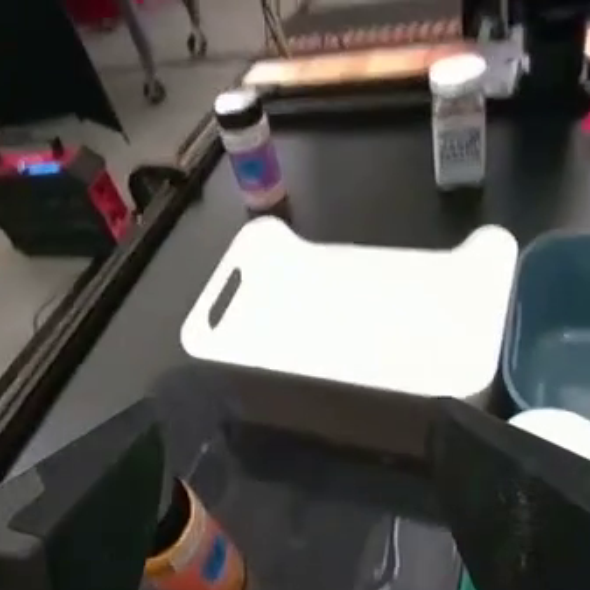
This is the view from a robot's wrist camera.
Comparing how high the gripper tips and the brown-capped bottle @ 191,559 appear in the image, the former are higher.
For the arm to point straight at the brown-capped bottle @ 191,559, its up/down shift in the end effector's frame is 15.1 cm down.
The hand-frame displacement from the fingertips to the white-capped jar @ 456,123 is 16.6 cm right, 4.9 cm up and 41.2 cm forward.
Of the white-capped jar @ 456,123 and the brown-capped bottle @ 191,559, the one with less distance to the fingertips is the brown-capped bottle.
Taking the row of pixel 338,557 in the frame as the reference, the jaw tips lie above it.
